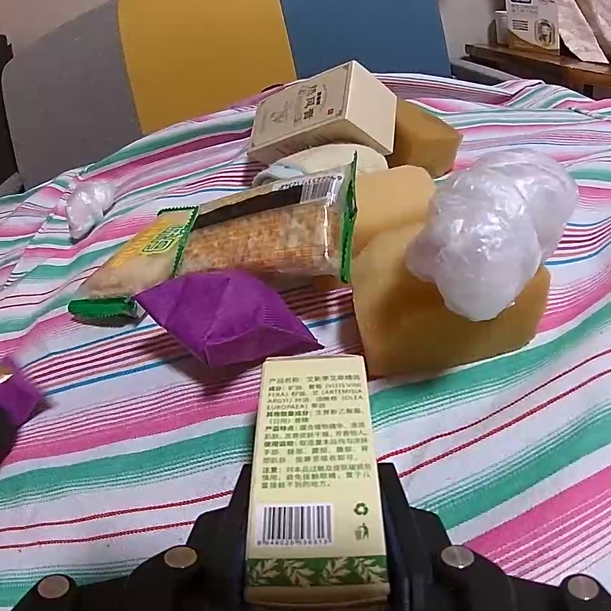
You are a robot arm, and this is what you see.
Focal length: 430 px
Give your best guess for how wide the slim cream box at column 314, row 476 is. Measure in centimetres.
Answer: 3.0 cm
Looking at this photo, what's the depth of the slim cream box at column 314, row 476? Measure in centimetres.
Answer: 9.6 cm
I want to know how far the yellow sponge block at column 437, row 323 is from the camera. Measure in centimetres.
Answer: 13.9 cm
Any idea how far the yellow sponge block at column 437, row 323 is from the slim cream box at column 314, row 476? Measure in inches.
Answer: 2.8 in
